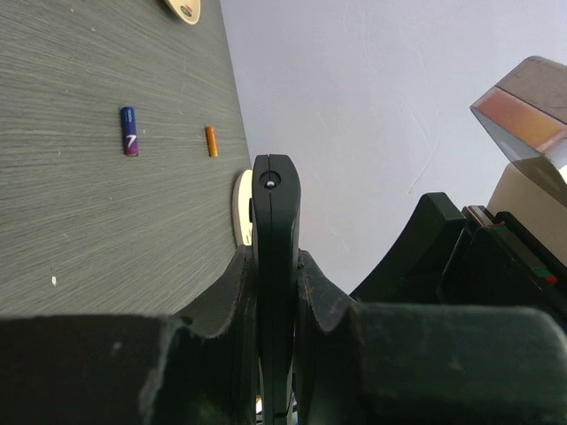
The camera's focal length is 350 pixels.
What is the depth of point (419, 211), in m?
0.156
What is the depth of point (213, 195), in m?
0.481
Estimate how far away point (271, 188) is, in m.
0.096
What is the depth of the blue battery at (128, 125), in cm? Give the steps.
Actual size ≈ 4.4 cm
Edge pixels: (126, 106), (132, 155)
Size in pixels = √((132 - 126)² + (155 - 106)²) = 49 px
Depth = focal length × actual size / size in pixels = 350 × 4.4 / 49 = 31.4 cm
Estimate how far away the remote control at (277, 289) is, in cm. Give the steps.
Actual size ≈ 1.1 cm
Edge pixels: (257, 289), (297, 289)
Size in pixels = 297 - 257 = 40 px
Depth = focal length × actual size / size in pixels = 350 × 1.1 / 40 = 9.6 cm
